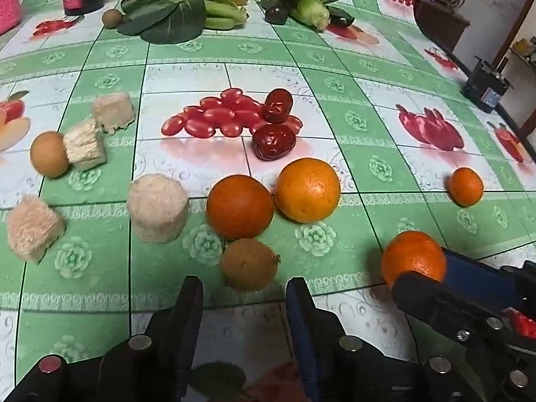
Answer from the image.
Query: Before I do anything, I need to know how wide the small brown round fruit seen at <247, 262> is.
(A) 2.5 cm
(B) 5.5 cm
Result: (A)
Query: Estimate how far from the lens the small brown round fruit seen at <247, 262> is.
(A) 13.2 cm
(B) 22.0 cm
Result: (A)
